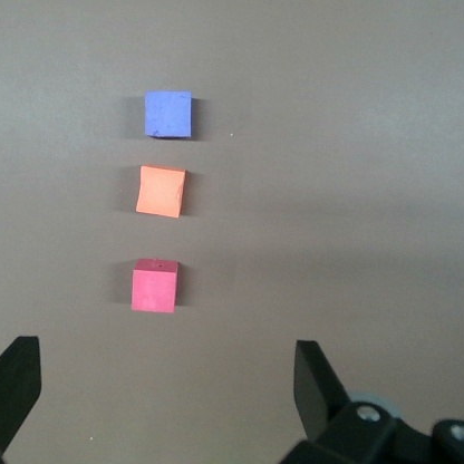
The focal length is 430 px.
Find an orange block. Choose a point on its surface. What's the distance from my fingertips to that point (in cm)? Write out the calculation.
Where the fingertips would meet: pixel (168, 364), depth: about 16.4 cm
Orange block: pixel (162, 192), depth: about 59.7 cm
Forward = object depth - fingertip depth = 59.7 - 16.4 = 43.3 cm
Right of the fingertips: about -3.5 cm
Down from the fingertips: about -7.4 cm
Straight-line distance = sqrt(forward^2 + right^2 + down^2) = sqrt(43.3^2 + (-3.5)^2 + (-7.4)^2) = 44.1 cm
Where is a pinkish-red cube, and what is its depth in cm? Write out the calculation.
Position in the image: (154, 288)
Edge pixels: (152, 311), (156, 259)
Apparent span = sqrt((156 - 152)^2 + (311 - 259)^2) = 52 px
Real span: about 7.6 cm
Depth = focal length * real span / apparent span = 430 * 7.6 / 52 = 62.8 cm
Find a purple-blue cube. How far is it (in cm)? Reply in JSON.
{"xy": [168, 114], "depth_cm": 57.5}
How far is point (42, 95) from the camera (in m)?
0.628
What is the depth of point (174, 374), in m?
0.680
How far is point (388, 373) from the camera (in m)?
0.679
